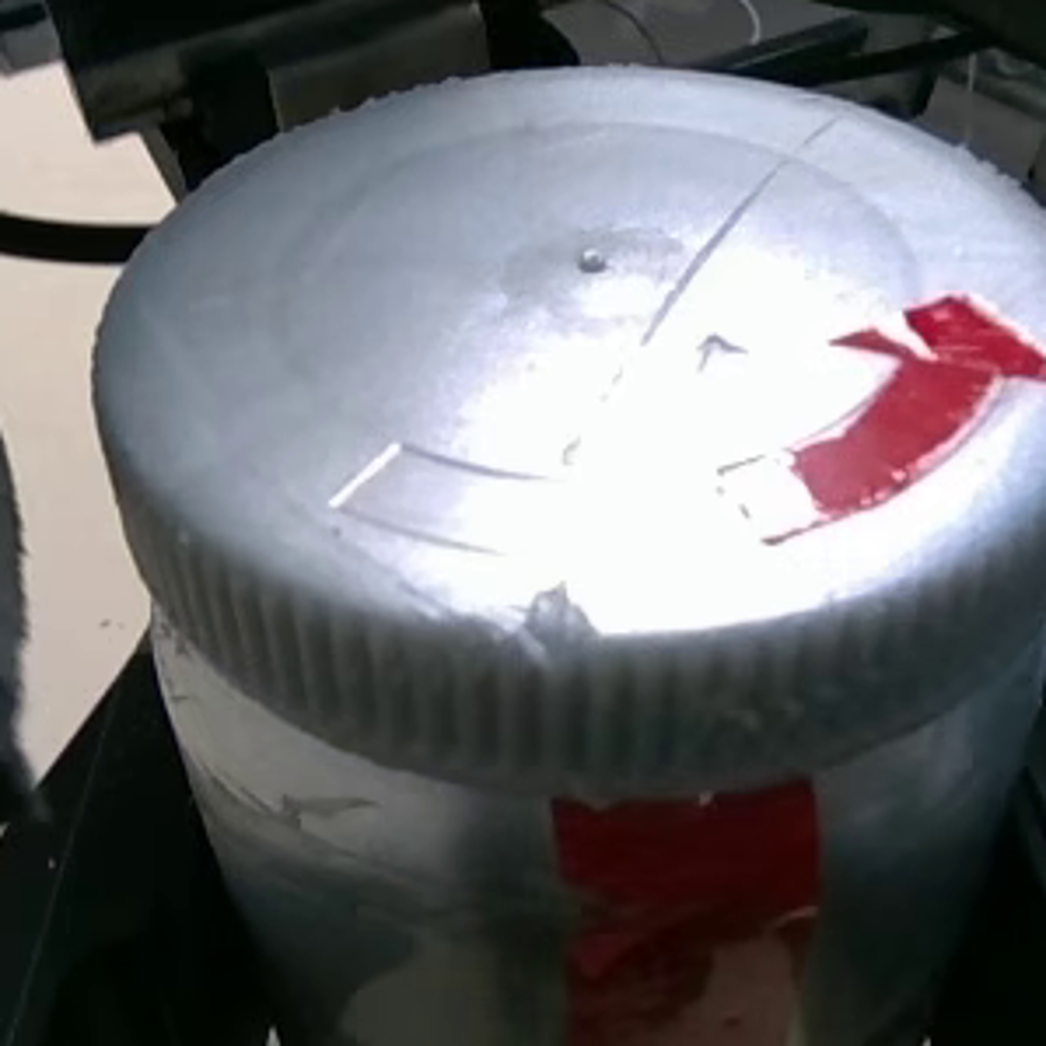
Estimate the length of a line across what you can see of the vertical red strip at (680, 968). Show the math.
Real span ~ 1.4 cm
Opposite edges: (568, 974), (802, 962)
Apparent span = sqrt((802 - 568)**2 + (974 - 962)**2) = 234 px
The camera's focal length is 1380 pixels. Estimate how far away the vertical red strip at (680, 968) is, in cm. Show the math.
Depth = focal length * real span / apparent span = 1380 * 1.4 / 234 = 8.3 cm
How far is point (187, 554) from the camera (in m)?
0.072
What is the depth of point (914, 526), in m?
0.068
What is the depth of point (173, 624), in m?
0.082
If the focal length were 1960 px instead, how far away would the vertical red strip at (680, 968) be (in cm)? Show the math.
Depth = focal length * real span / apparent span = 1960 * 1.4 / 234 = 11.7 cm
